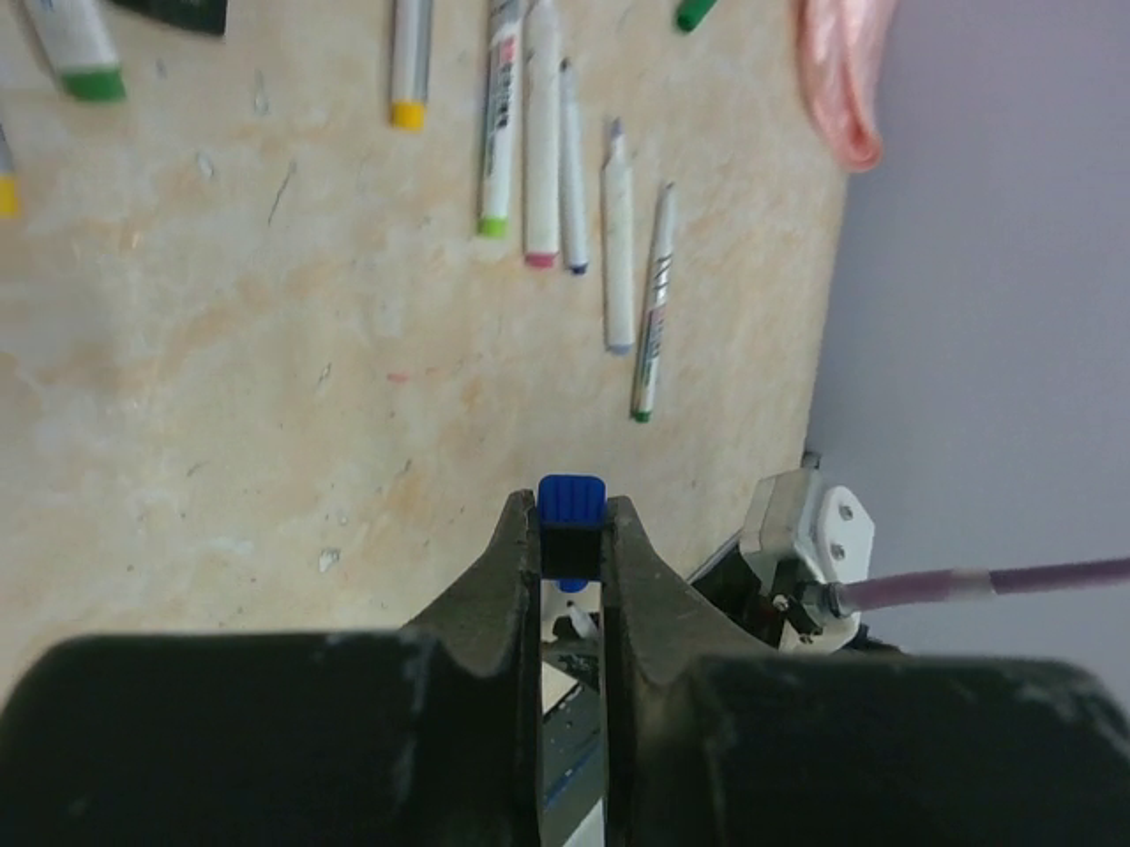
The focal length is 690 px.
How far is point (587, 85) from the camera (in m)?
0.294
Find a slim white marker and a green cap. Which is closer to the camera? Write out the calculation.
Slim white marker: pixel (618, 168), depth ≈ 31.5 cm
Green cap: pixel (96, 87), depth ≈ 14.5 cm
Comparison: 14.5 < 31.5
Closer: green cap
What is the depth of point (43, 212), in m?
0.149
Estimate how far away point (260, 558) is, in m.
0.216
